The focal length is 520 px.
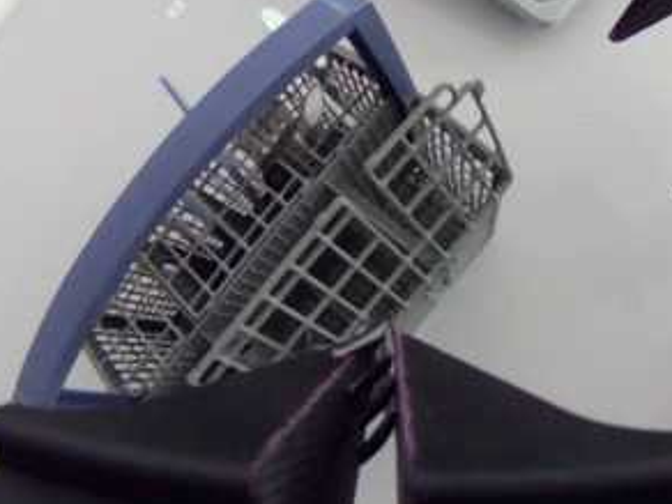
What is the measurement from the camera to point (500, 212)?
13.59 inches

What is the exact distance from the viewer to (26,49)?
51.6 cm

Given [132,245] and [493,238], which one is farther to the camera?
[493,238]

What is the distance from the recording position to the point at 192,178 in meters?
0.162

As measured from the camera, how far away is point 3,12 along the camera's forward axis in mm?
543

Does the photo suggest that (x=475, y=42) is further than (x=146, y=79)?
No

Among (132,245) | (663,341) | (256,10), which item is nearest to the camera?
(132,245)

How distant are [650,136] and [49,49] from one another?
0.608 metres

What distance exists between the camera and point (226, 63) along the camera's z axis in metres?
0.427

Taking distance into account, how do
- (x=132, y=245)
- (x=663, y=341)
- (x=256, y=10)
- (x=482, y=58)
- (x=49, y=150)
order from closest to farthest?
(x=132, y=245) → (x=663, y=341) → (x=482, y=58) → (x=256, y=10) → (x=49, y=150)

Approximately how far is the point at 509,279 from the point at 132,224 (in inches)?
10.00

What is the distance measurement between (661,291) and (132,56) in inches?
19.76

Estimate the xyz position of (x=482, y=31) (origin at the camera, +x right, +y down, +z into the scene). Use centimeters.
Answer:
(11.2, -17.4, 37.3)

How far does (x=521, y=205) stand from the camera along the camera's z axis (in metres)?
0.342

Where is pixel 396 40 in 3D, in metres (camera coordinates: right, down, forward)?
(0.046, -0.169, 0.390)

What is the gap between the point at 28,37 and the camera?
52.0 centimetres

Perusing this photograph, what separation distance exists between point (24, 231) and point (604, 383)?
0.524 meters

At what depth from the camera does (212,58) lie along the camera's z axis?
0.432 m

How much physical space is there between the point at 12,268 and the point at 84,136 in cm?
15.1

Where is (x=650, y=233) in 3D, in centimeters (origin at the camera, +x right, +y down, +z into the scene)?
(21.6, -1.0, 31.5)

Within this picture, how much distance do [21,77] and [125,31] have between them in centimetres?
15.9

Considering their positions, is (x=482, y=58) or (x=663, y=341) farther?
(x=482, y=58)

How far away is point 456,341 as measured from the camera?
33.7 cm
